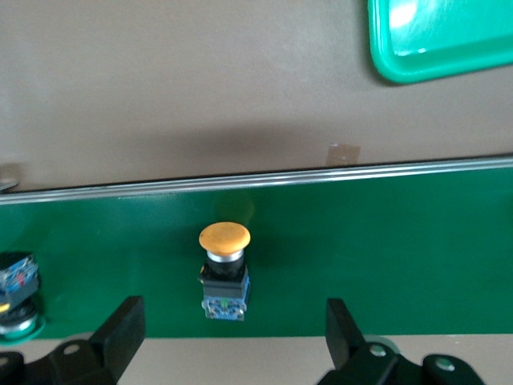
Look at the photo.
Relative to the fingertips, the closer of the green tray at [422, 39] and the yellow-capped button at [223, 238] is the yellow-capped button.
